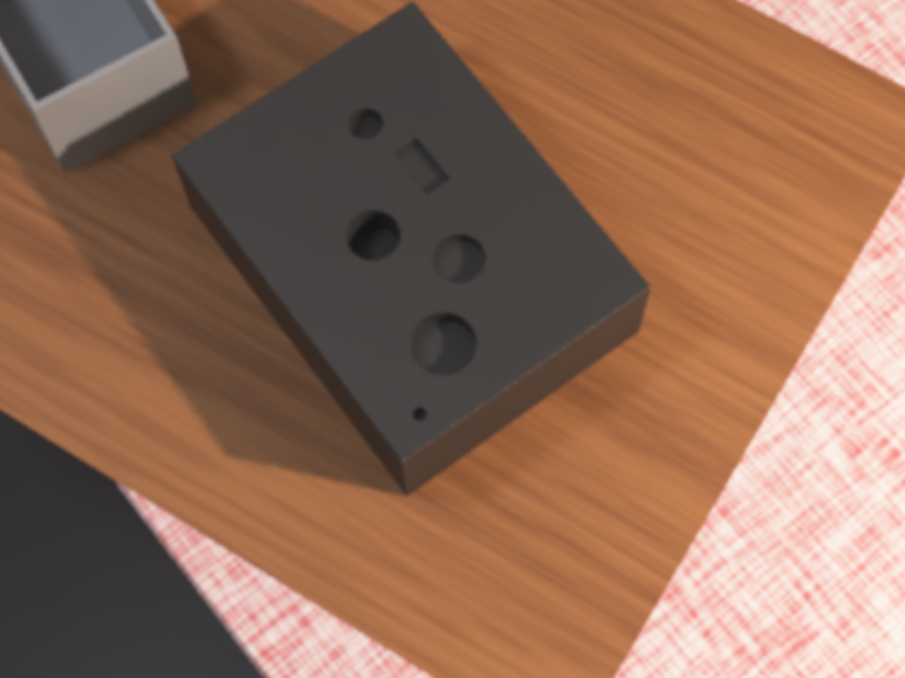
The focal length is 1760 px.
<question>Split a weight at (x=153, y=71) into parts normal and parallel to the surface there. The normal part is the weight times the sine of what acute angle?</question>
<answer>0°</answer>
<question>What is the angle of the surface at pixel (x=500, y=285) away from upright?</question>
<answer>90°</answer>
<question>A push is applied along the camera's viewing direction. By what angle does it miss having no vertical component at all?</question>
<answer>70°</answer>
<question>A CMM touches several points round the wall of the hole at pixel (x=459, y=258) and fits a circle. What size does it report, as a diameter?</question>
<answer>1.0in</answer>
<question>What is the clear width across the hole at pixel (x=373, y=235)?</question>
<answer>1.0in</answer>
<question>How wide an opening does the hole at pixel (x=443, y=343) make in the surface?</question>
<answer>1.2in</answer>
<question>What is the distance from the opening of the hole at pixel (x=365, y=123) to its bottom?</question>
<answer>0.3in</answer>
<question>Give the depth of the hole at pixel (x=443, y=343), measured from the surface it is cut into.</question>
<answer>0.5in</answer>
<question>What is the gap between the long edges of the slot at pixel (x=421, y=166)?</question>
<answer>0.5in</answer>
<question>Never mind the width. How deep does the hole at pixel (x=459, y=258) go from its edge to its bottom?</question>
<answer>0.3in</answer>
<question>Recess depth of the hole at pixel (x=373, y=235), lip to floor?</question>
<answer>0.8in</answer>
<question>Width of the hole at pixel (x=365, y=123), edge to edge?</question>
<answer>0.7in</answer>
